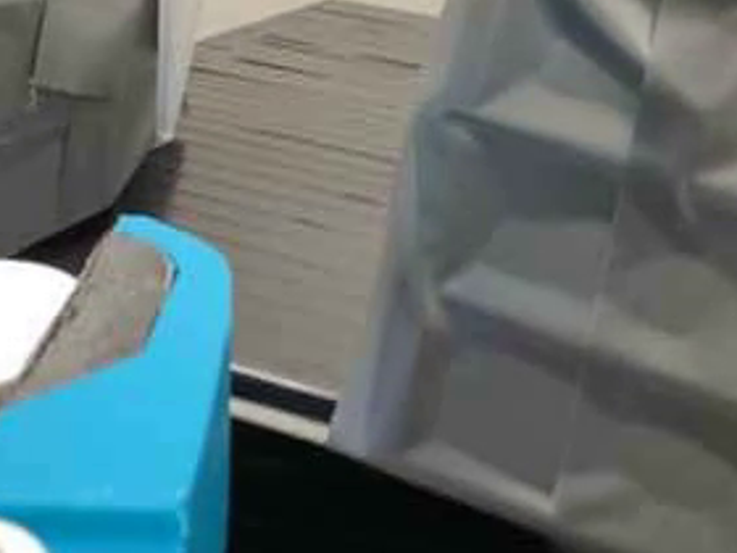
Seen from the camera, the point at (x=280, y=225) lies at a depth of 36 centimetres.
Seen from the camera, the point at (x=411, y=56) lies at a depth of 62 centimetres.
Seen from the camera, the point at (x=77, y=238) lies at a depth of 33 centimetres.
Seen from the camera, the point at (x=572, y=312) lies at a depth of 21 centimetres.
